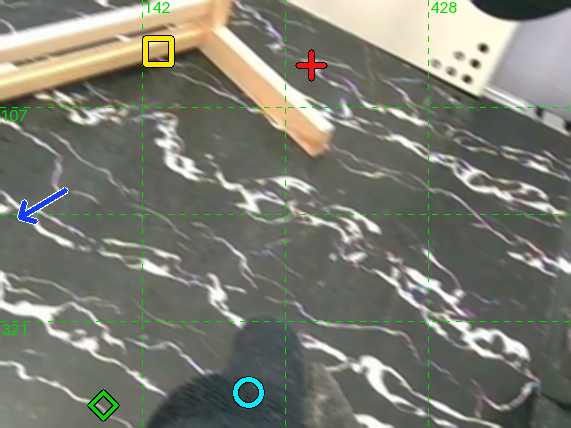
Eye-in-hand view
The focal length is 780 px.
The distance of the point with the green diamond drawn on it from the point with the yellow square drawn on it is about 0.289 meters.
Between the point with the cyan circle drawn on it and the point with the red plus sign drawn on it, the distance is 0.545 meters.
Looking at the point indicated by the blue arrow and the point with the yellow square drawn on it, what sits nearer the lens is the point indicated by the blue arrow.
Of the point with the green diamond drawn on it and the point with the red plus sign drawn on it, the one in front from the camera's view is the point with the green diamond drawn on it.
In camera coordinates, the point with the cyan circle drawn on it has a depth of 0.117 meters.
